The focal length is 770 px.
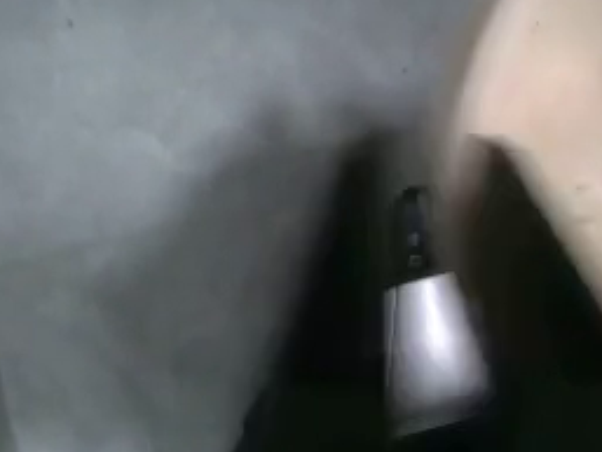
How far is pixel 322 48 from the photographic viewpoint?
66.2 centimetres

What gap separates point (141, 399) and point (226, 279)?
0.450ft

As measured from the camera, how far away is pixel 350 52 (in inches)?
26.11

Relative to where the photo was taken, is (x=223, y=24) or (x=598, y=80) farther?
(x=223, y=24)

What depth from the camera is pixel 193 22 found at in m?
0.654

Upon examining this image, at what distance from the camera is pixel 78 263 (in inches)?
27.13

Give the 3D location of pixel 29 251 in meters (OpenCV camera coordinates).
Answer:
(-0.234, 0.021, 0.684)

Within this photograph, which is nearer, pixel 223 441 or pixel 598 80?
pixel 598 80

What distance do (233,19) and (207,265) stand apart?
0.218 meters

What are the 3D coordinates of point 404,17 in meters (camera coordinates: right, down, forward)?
(0.091, -0.185, 0.659)

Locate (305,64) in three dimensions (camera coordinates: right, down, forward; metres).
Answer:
(0.005, -0.142, 0.664)

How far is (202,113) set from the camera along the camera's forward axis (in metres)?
0.669

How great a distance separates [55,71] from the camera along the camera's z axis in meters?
0.660

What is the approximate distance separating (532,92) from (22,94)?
23.73 inches

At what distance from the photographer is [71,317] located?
2.292 ft

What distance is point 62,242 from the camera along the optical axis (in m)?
0.684

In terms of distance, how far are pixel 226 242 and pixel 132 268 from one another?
0.085m

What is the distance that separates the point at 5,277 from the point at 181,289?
5.92 inches

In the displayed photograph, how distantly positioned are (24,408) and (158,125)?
284 mm

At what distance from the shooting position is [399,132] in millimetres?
677

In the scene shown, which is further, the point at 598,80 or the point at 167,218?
the point at 167,218
